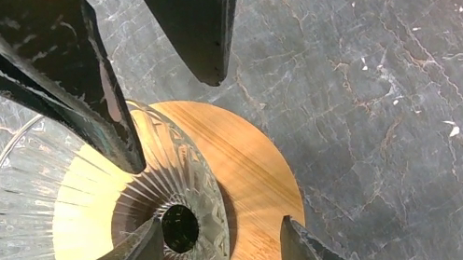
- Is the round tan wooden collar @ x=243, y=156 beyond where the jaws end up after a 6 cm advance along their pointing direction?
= no
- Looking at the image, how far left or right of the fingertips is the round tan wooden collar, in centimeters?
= 1.0 to the right
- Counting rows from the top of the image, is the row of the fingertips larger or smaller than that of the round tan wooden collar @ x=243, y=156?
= larger
